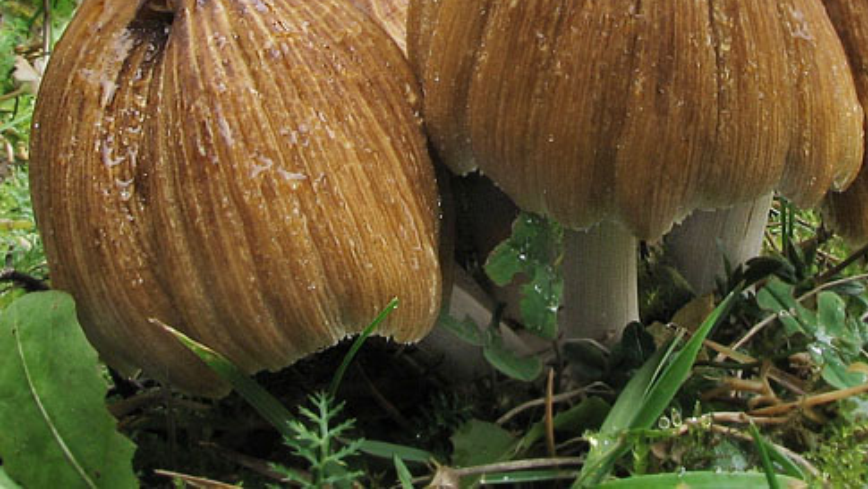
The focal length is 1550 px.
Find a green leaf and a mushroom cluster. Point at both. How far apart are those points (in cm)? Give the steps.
Green leaf: at (698, 480), depth ≈ 19.6 cm
Mushroom cluster: at (510, 79), depth ≈ 19.0 cm
Gap in the image plane ≈ 5.6 cm
Depth gap = 19.6 - 19.0 = 0.6 cm
Total distance = sqrt(gap in the image plane^2 + depth gap^2) = sqrt(5.6^2 + 0.6^2) = 5.6 cm
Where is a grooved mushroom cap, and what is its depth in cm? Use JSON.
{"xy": [231, 156], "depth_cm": 19.1}
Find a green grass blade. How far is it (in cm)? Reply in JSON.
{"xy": [646, 398], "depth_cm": 20.7}
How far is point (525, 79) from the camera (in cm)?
18.9
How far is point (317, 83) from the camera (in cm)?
19.8
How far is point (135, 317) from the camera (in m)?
0.195
